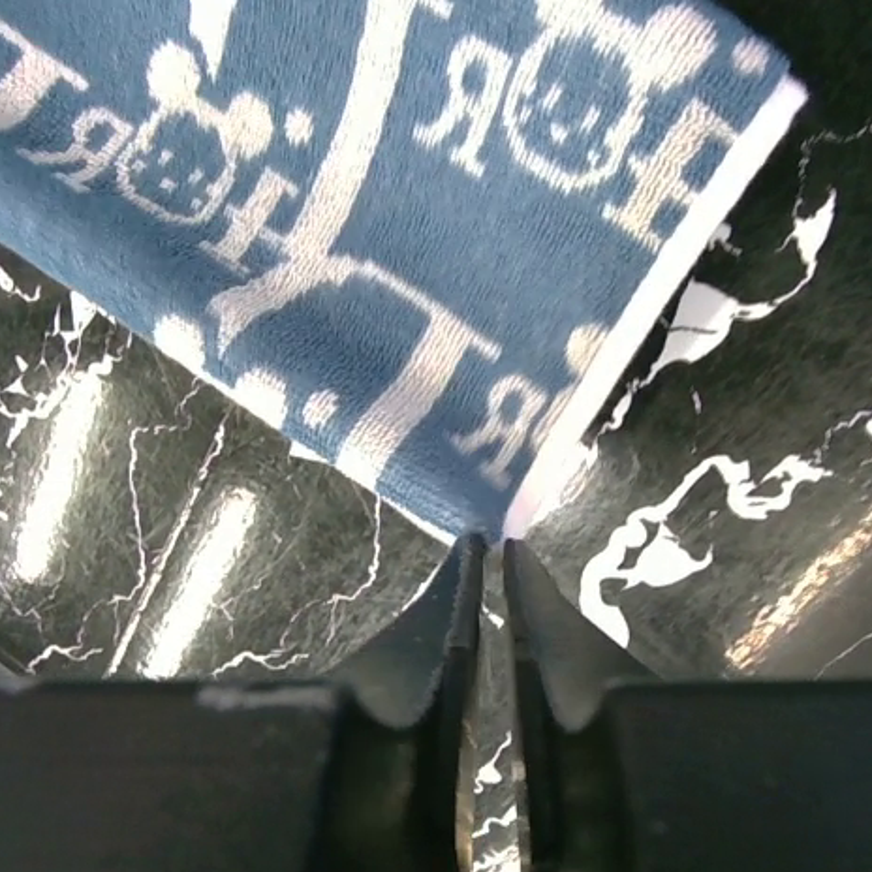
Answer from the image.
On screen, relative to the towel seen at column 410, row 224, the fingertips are lower.
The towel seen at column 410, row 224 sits 7.5 centimeters from the gripper's fingertips.
